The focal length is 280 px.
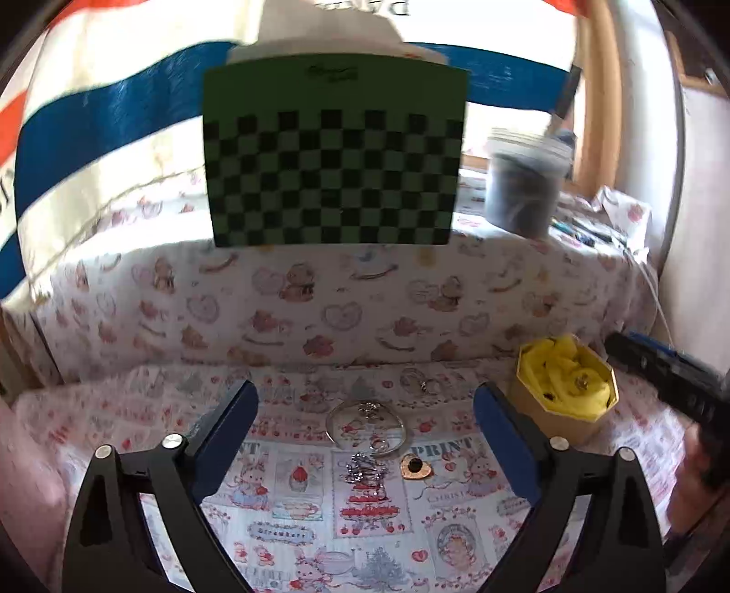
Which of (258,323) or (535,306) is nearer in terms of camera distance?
(258,323)

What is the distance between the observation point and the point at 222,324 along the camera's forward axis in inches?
9.55

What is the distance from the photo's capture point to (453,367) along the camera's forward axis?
285 millimetres

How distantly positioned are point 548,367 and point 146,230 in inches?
18.29

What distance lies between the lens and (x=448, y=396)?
25.3 centimetres

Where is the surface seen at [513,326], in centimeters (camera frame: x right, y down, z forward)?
(16.9, 2.5, 28.1)

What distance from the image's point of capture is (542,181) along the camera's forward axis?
21.0 cm

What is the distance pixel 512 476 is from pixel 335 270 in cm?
19.3

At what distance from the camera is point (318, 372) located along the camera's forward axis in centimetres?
27.2

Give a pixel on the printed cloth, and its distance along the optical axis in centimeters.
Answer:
[283, 534], 13.5 centimeters

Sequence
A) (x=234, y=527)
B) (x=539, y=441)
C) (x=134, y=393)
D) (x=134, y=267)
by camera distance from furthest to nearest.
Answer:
(x=134, y=393) > (x=134, y=267) > (x=234, y=527) > (x=539, y=441)

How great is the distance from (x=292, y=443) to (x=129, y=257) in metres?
0.228

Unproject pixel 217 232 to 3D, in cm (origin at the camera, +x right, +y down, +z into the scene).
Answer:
(-10.3, -5.1, 17.6)

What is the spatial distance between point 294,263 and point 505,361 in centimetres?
25.6

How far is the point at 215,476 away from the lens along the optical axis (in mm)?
66

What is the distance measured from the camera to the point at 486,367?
0.286 meters

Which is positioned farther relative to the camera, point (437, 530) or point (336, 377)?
point (336, 377)

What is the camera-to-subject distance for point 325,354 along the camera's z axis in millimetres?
276
